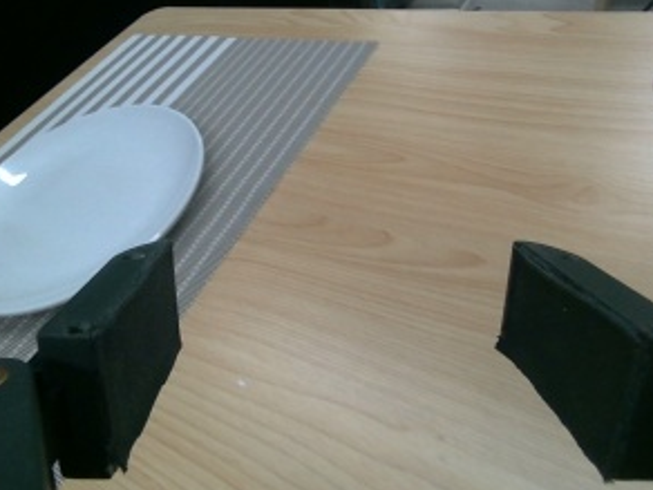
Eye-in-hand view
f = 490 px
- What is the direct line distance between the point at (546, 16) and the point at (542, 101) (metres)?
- 0.108 m
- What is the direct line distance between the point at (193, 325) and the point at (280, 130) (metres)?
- 0.164 m
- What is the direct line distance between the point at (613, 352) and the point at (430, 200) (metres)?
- 0.220 m
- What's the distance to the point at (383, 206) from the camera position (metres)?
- 0.290 m
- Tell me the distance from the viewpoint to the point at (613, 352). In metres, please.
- 0.070 m
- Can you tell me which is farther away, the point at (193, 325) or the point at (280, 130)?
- the point at (280, 130)
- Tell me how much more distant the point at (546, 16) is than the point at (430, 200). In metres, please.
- 0.094 m
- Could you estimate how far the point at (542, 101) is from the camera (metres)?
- 0.318 m
